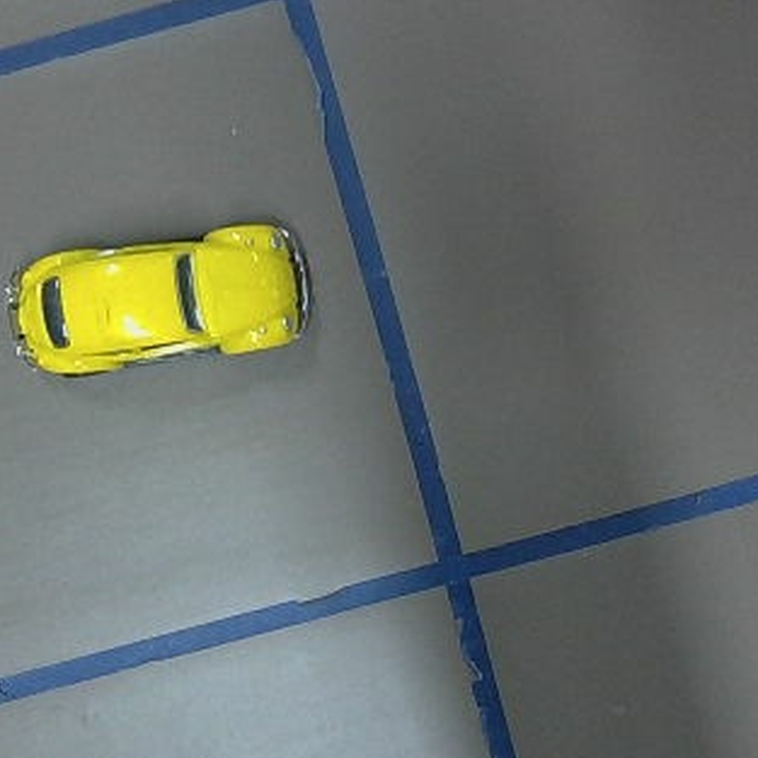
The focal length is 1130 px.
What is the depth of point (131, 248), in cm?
38.8
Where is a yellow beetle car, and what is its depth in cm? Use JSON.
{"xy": [93, 311], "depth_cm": 38.2}
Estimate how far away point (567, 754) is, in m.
0.421
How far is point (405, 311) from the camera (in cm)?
40.7
